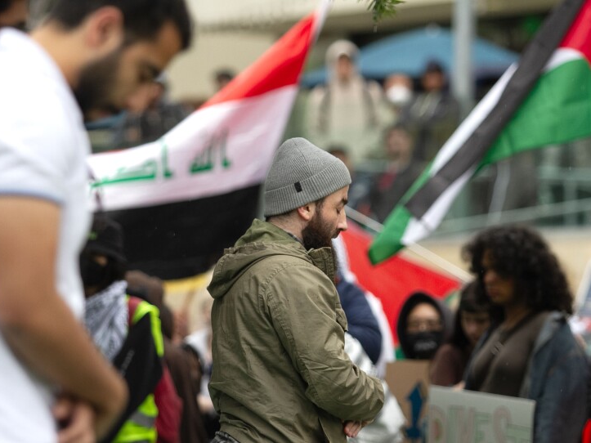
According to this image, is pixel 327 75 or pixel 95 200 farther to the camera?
pixel 327 75

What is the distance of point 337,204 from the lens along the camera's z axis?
420 centimetres

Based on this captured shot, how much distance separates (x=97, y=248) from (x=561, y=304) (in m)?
2.33

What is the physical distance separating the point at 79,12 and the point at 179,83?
23.2 m

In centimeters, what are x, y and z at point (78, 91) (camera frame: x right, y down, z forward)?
(-41, -24, 220)

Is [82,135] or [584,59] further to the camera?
[584,59]

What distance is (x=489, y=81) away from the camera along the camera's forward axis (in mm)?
18990

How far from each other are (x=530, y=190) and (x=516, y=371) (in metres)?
7.85

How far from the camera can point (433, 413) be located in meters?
5.62

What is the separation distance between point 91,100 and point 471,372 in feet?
12.8

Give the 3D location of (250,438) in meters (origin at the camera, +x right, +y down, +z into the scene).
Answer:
(-0.15, 0.71, 3.83)

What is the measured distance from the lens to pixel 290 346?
3776 millimetres

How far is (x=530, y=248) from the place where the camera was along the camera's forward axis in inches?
229

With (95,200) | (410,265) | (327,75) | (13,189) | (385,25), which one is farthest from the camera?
(385,25)

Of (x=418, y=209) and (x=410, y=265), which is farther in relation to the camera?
(x=410, y=265)

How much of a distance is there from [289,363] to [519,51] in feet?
69.8

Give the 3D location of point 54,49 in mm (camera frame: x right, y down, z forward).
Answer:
(-448, -319, 2172)

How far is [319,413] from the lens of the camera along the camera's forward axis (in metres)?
3.88

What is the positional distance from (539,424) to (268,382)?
198cm

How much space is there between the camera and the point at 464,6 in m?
15.9

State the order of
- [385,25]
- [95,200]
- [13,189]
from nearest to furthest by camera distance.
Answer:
[13,189]
[95,200]
[385,25]

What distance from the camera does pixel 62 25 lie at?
2190 mm

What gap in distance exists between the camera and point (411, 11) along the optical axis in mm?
23657
